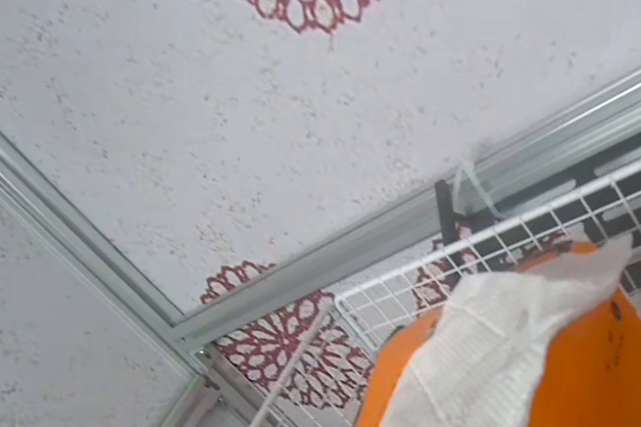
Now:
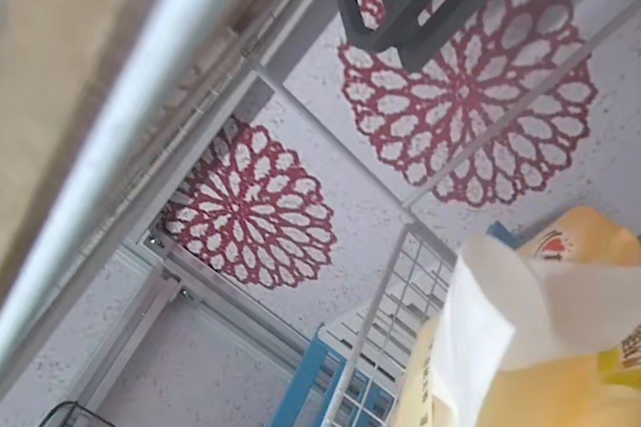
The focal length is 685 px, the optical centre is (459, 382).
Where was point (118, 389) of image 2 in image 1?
out of view
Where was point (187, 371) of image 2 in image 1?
out of view
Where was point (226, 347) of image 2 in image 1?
out of view
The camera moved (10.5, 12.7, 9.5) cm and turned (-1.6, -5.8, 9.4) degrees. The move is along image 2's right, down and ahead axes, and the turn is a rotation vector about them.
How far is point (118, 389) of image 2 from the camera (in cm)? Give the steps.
In image 1: out of view, so can't triangulate
Estimated depth ~ 67.5 cm
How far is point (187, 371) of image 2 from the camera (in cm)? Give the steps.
In image 1: out of view, so can't triangulate
Estimated depth ~ 73.8 cm
